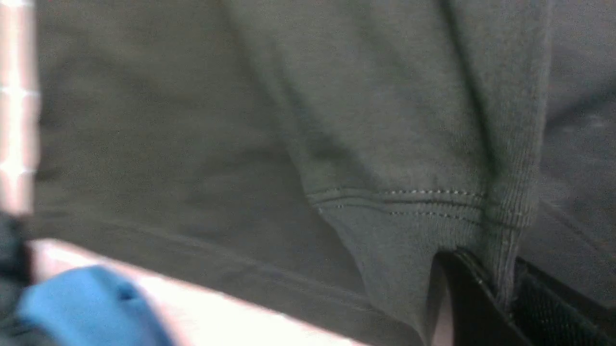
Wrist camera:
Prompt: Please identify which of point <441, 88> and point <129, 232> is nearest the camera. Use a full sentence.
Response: Out of point <441, 88> and point <129, 232>, closest to the camera is point <441, 88>.

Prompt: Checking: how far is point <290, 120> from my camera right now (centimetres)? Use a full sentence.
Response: The depth of point <290, 120> is 19.9cm.

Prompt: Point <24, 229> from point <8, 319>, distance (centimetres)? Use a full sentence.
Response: Point <24, 229> and point <8, 319> sit about 5.2cm from each other.

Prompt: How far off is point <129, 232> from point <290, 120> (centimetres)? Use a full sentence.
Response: The real-world distance between point <290, 120> and point <129, 232> is approximately 11.3cm.

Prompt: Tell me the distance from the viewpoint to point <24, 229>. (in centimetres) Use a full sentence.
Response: Relative to the camera, point <24, 229> sits at a depth of 25.7cm.

